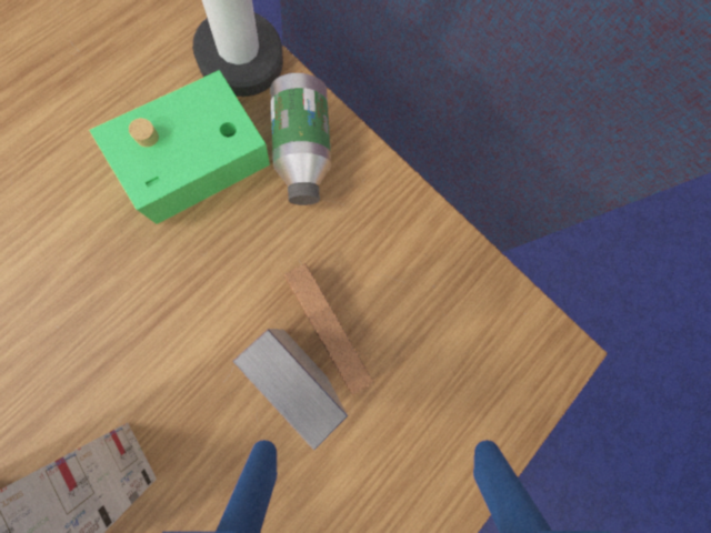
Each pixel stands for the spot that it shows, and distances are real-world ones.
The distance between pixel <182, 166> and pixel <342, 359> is 22.2 centimeters.
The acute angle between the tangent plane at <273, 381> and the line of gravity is 90°.
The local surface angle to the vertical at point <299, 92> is 89°.
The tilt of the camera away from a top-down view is 12°.
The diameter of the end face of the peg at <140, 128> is 1.9 centimeters.
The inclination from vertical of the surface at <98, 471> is 0°.
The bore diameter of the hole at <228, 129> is 1.5 centimeters.
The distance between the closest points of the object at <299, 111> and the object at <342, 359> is 6.1 centimeters.
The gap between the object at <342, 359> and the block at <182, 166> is 11.0 centimeters.
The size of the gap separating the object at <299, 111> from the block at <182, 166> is 0.5 centimeters.
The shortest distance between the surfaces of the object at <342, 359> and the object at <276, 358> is 1.2 centimeters.
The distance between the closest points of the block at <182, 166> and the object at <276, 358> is 15.1 centimeters.
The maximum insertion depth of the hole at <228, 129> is 2.1 centimeters.
